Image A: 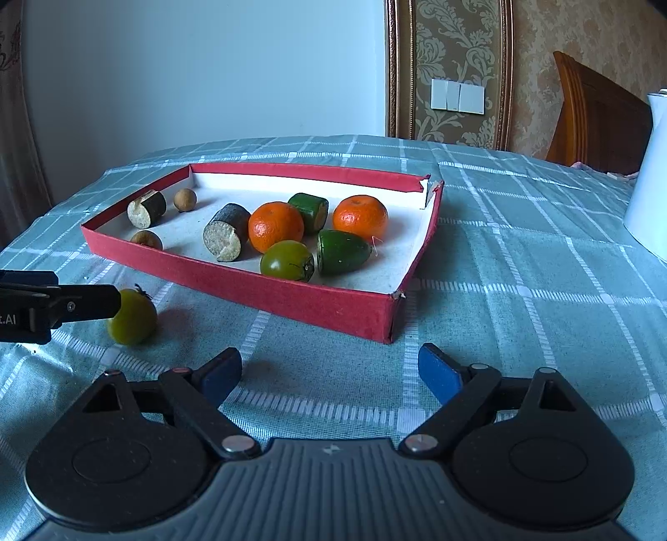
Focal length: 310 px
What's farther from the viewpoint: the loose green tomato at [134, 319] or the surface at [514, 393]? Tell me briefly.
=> The loose green tomato at [134, 319], by depth.
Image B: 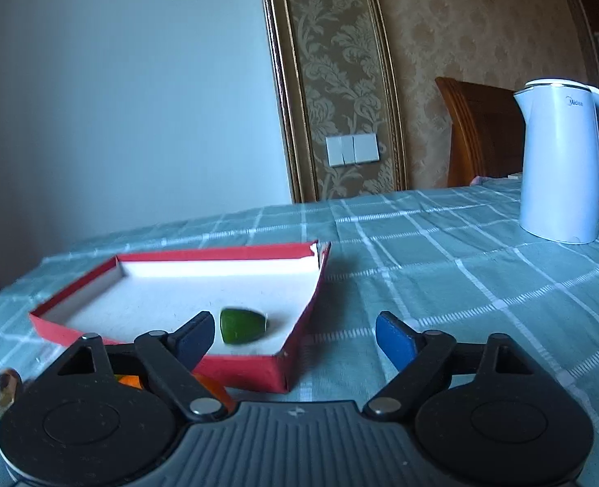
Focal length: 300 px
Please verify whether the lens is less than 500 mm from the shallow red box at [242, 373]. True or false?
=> True
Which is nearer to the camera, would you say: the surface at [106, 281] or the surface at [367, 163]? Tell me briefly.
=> That's the surface at [106, 281].
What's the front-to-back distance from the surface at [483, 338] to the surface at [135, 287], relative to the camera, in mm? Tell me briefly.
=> Just about 169 mm.
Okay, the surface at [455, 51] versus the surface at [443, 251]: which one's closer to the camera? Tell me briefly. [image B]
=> Should be the surface at [443, 251].
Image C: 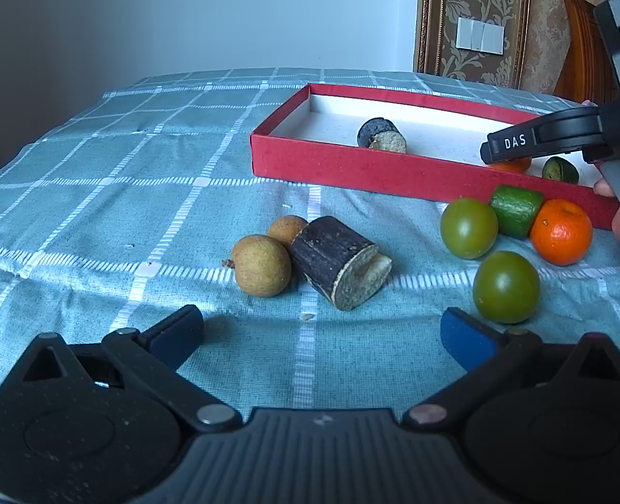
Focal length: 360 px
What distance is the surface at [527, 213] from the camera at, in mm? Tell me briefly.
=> About 197 mm from the camera.
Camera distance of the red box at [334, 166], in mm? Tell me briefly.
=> I'd estimate 249 mm.
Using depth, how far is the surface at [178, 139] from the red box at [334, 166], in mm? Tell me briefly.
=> Around 186 mm, point to point.
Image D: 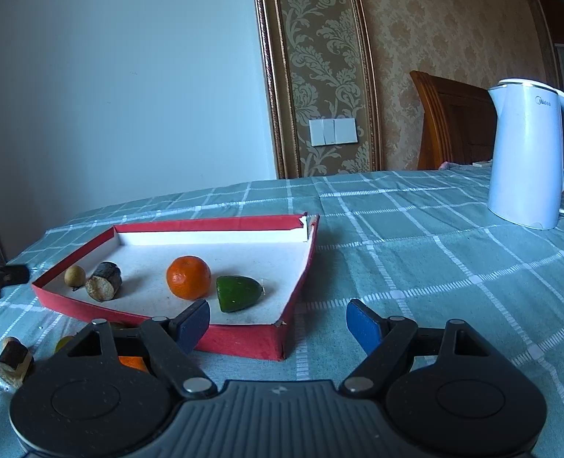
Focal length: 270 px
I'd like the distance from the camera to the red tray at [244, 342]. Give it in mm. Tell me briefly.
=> About 170 mm from the camera.
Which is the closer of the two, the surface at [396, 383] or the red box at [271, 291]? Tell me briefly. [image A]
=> It looks like the surface at [396, 383] is nearer.
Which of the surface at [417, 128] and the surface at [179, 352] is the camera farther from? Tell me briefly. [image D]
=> It's the surface at [417, 128].
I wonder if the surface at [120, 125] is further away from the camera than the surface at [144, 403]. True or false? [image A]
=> True
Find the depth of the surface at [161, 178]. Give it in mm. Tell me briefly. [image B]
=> About 876 mm.
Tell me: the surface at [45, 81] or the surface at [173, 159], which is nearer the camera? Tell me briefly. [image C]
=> It looks like the surface at [173, 159] is nearer.
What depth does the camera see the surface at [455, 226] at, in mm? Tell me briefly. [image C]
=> The depth is 188 mm.
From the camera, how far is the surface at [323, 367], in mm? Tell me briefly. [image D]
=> It's about 165 mm away.
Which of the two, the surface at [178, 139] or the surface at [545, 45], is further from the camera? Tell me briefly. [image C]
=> I'd go with the surface at [545, 45].
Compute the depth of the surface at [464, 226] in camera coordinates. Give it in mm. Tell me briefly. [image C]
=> Depth: 185 mm.
